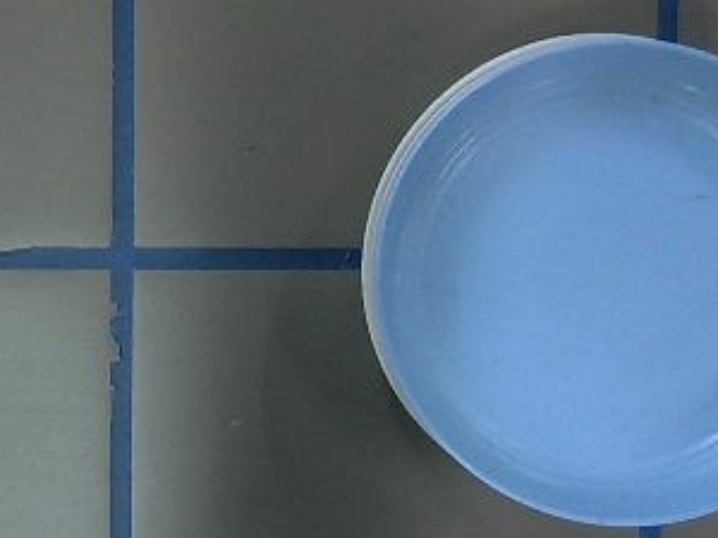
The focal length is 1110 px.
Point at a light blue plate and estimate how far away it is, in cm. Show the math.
Location: (621, 257)
Opposite edges: (618, 37), (618, 522)
Size in pixels = 522 - 37 = 485 px
Actual size ≈ 20.8 cm
Depth = focal length * actual size / size in pixels = 1110 * 20.8 / 485 = 47.6 cm
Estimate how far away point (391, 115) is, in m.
0.497
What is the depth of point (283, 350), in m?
0.502
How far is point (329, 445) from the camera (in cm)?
50.4
